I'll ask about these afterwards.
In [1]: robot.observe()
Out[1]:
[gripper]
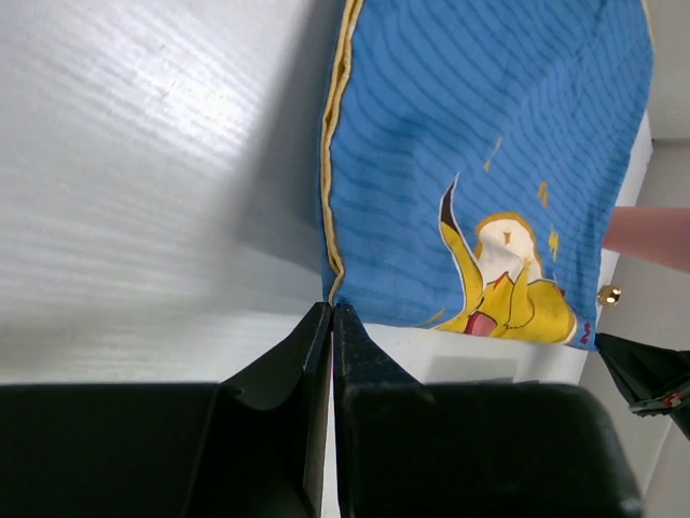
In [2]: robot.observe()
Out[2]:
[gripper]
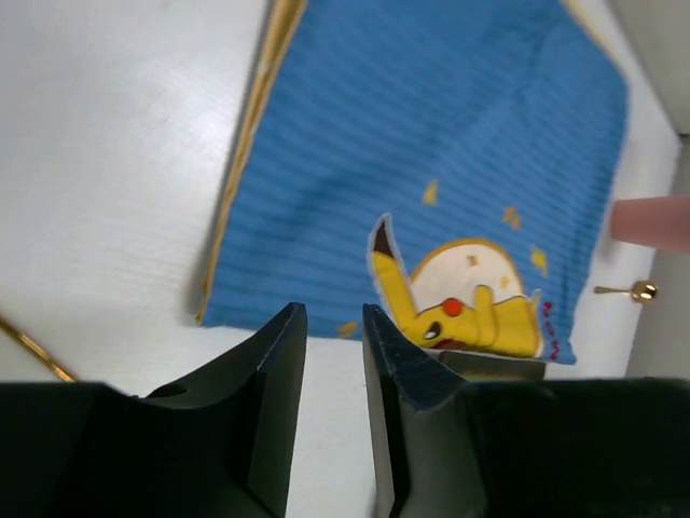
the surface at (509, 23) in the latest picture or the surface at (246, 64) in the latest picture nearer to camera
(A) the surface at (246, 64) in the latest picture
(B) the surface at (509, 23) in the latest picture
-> (A)
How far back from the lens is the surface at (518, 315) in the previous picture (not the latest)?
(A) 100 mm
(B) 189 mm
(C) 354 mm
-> (C)
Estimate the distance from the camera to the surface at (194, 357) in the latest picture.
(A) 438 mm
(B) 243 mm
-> (B)
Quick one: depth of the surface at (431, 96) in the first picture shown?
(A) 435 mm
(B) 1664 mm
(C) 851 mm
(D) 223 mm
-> (D)
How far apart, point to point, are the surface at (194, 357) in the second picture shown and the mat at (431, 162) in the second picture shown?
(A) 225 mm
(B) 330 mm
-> (A)
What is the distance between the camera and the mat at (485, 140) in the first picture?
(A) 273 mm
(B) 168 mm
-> (A)
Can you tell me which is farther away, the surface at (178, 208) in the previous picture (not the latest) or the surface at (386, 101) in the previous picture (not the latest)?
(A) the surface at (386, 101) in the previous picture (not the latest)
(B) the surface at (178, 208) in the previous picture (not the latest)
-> (A)
